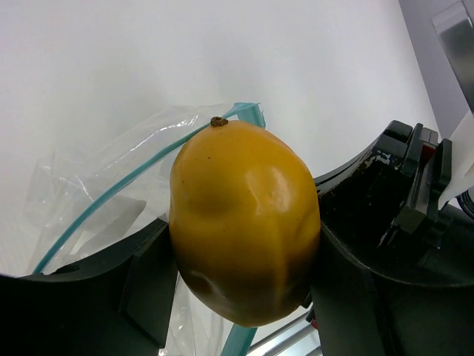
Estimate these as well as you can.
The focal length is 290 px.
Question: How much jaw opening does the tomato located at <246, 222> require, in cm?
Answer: 5.6 cm or so.

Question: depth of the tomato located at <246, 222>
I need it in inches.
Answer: The depth is 3.6 in.

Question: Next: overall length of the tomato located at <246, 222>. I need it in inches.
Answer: It comes to about 3.1 in.

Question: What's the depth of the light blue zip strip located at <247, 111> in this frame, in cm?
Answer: The camera is 34.3 cm from the light blue zip strip located at <247, 111>.

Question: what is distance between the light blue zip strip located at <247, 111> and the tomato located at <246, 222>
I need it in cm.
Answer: ~26.9 cm

